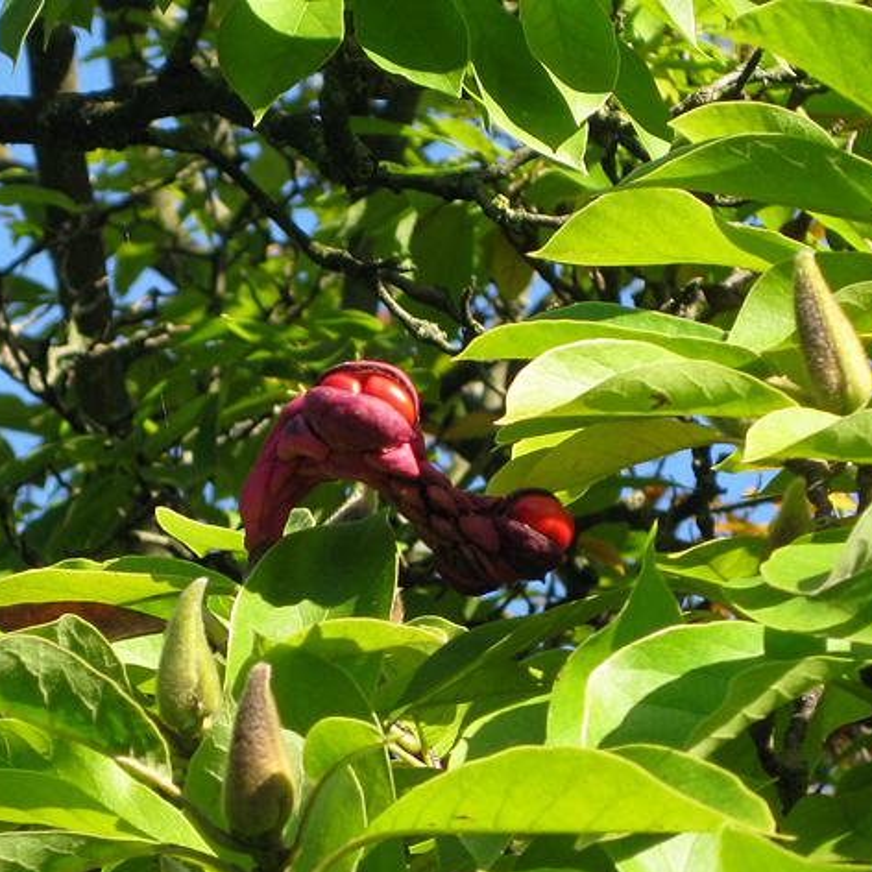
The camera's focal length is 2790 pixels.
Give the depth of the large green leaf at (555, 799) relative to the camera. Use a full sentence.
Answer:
The camera is separated from the large green leaf at (555, 799) by 578 mm.
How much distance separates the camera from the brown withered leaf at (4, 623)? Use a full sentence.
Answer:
From the viewpoint of this photo, the brown withered leaf at (4, 623) is 774 mm away.
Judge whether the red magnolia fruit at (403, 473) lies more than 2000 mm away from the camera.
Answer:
No.
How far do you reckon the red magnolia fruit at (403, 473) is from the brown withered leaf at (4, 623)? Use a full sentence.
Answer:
The distance of the red magnolia fruit at (403, 473) from the brown withered leaf at (4, 623) is about 123 mm.
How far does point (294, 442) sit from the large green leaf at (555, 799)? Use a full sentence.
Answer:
The estimated distance from point (294, 442) to the large green leaf at (555, 799) is 190 mm.
